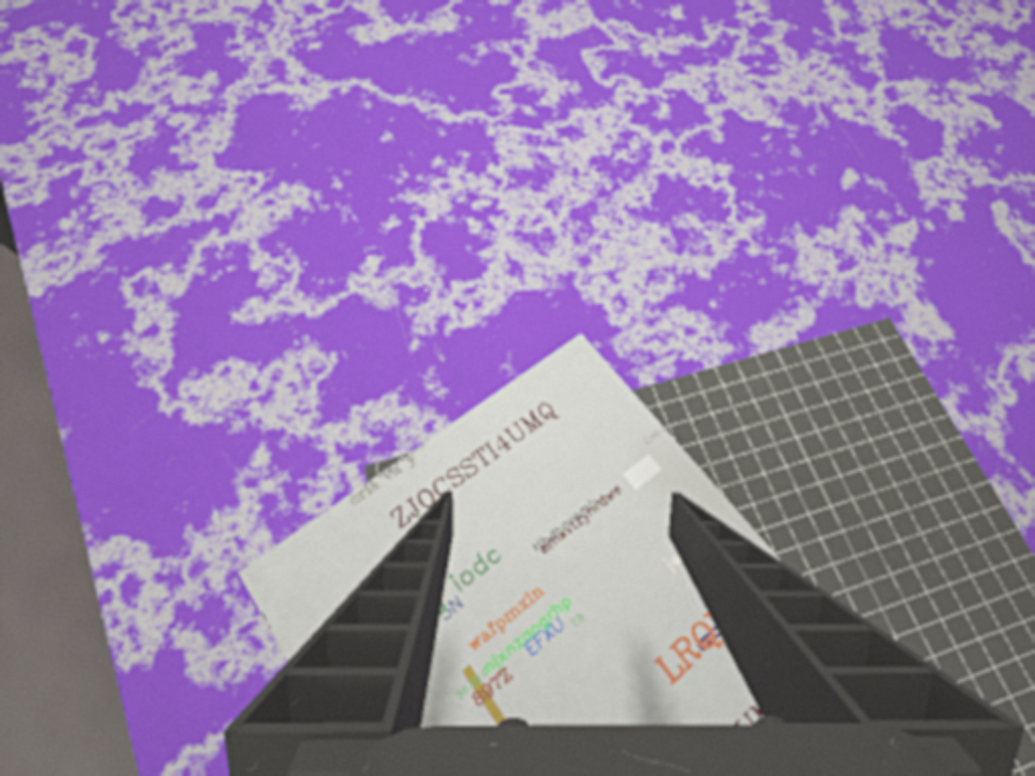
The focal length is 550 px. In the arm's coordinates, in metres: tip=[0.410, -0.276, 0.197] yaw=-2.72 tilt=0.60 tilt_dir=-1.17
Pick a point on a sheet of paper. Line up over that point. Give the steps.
Sheet of paper: at (536, 560)
Where the gripper would land, going straight down: (538, 543)
Gap right in the picture ≈ 0.000 m
Gap up in the picture ≈ -0.008 m
Picture right, in the arm's axes = (cos(yaw), sin(yaw)) = (cos(-2.72), sin(-2.72)) = (-0.912, -0.409)
Picture up, in the arm's axes = (-sin(yaw), cos(yaw)) = (0.409, -0.912)
Move = gap right × picture right + gap up × picture up = 0.000 × (-0.912, -0.409) + (-0.008) × (0.409, -0.912) = (-0.003, 0.007) m
Target = tip + move = (0.410, -0.276) + (-0.003, 0.007) = (0.407, -0.269) m
Length of the move = √((-0.003)² + 0.007²) = 0.008 m
Already lined up (within 0.02 m)? 0.008 < 0.02, so yes
